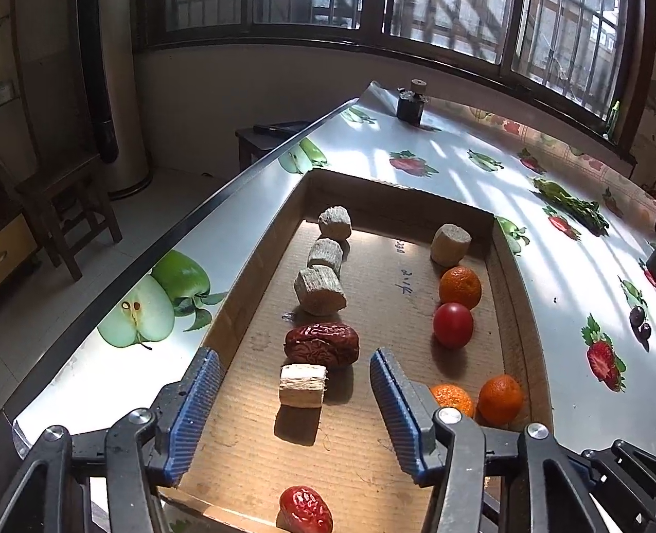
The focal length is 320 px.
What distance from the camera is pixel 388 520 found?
4.94 inches

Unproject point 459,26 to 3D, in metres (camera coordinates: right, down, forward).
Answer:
(0.612, -1.046, 1.007)

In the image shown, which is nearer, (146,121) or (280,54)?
(280,54)

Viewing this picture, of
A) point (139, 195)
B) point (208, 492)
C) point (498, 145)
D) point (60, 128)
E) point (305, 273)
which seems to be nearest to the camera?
point (208, 492)

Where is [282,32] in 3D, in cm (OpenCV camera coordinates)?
(-18.9, -115.1, 123.3)

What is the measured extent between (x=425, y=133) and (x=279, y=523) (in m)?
0.649

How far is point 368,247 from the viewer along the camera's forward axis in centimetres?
28.1

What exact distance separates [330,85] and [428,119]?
78.1 cm

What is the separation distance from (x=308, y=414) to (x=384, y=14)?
1.534m

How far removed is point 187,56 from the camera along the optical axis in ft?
4.213

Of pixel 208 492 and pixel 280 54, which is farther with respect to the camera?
pixel 280 54

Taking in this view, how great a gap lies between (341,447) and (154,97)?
2.009 metres

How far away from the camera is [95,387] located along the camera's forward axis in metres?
0.140

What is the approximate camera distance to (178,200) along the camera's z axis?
1588 millimetres

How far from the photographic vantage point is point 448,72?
1.050 m

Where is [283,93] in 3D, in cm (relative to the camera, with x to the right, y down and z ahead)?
(-19.1, -81.6, 132.0)

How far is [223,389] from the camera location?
0.172m

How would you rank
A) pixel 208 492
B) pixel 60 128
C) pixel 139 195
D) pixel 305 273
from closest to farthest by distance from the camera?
pixel 208 492
pixel 305 273
pixel 60 128
pixel 139 195

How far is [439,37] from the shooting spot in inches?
42.39

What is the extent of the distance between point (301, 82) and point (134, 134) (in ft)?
3.341

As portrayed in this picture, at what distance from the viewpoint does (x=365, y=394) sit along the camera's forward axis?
7.10 inches

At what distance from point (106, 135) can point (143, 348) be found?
1.698m

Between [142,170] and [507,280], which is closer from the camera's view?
[507,280]
